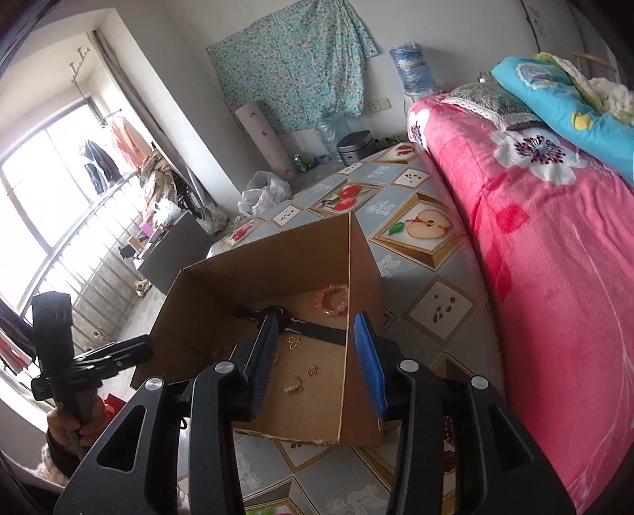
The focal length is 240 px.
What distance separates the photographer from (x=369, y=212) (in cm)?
42.1

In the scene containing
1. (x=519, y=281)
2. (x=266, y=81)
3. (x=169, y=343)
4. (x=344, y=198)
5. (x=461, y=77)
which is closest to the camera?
(x=519, y=281)

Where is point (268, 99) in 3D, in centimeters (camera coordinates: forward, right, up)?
(170.2, -38.5, 137.6)

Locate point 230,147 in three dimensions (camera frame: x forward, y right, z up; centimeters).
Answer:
(175.3, -68.0, 93.5)

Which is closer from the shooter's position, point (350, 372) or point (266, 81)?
point (350, 372)

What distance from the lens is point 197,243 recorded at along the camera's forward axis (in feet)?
5.19

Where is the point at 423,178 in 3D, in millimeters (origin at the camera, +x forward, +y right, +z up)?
(412, 208, 160)

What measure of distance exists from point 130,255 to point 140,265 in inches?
19.15

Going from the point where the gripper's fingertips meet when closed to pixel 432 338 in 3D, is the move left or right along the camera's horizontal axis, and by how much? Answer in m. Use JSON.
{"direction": "right", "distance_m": 0.121}

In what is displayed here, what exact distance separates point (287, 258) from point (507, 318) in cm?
27.7

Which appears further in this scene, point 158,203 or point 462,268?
point 158,203

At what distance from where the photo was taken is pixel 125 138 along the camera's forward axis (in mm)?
1628

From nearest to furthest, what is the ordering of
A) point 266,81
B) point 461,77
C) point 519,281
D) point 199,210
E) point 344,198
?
point 519,281, point 344,198, point 461,77, point 266,81, point 199,210

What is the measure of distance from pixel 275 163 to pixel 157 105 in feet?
3.72

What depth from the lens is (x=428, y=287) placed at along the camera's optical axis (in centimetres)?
26.4

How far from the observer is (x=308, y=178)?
1903mm

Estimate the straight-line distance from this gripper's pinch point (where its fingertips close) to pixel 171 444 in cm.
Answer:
9.4

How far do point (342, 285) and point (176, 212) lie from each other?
167.5 centimetres

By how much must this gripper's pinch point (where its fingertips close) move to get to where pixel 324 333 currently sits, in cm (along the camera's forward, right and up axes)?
(16.2, 1.2, -5.2)

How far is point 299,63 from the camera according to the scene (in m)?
1.44

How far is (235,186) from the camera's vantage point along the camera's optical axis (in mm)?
1777

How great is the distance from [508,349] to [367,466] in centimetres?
18.3

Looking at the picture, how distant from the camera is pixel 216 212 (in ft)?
6.33

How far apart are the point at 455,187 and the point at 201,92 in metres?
2.02

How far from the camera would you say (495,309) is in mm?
224

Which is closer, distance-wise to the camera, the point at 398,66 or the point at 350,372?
the point at 350,372

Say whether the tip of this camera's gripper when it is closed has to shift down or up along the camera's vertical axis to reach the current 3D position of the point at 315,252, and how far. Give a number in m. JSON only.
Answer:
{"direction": "up", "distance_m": 0.048}
